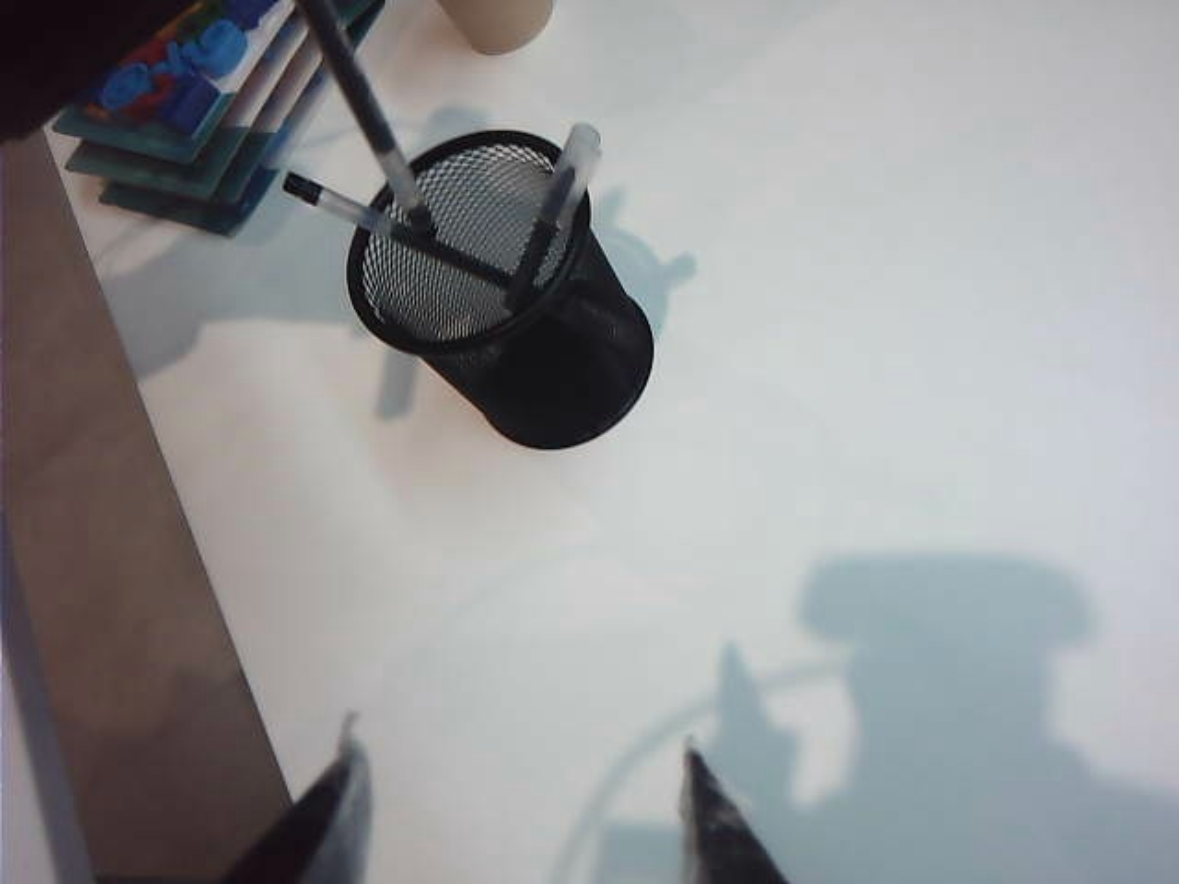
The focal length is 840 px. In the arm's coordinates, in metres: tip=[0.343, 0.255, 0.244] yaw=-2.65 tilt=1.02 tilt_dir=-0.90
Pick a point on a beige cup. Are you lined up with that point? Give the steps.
Beige cup: pixel (505, 35)
Spot straight below the gripper: (757, 817)
Offset right in the picture ≈ -0.107 m
Offset up in the picture ≈ 0.378 m
Picture right, in the arm's axes = (cos(yaw), sin(yaw)) = (cos(-2.65), sin(-2.65)) = (-0.882, -0.472)
Picture up, in the arm's axes = (-sin(yaw), cos(yaw)) = (0.472, -0.882)
Move = offset right × picture right + offset up × picture up = -0.107 × (-0.882, -0.472) + 0.378 × (0.472, -0.882) = (0.273, -0.283) m
New position = tip + move = (0.343, 0.255) + (0.273, -0.283) = (0.616, -0.028) m
Distance to move = √(0.273² + (-0.283)²) = 0.393 m
Lined up (within 0.02 m)? 0.393 ≥ 0.02, so no
